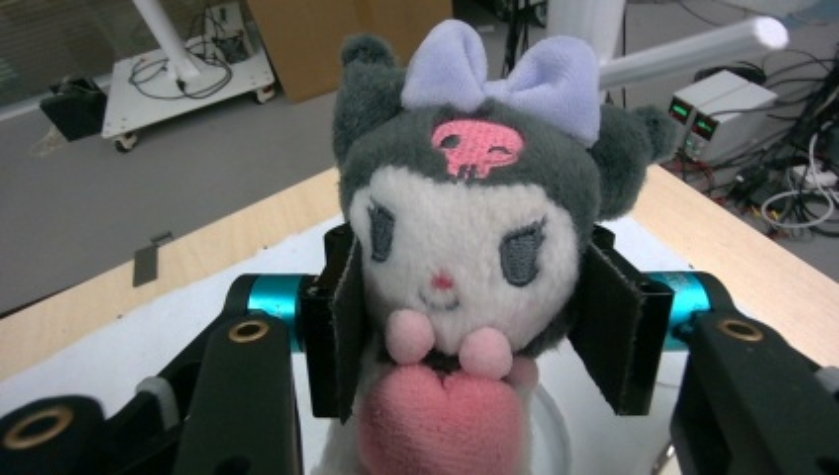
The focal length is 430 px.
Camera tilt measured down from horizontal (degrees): 47 degrees
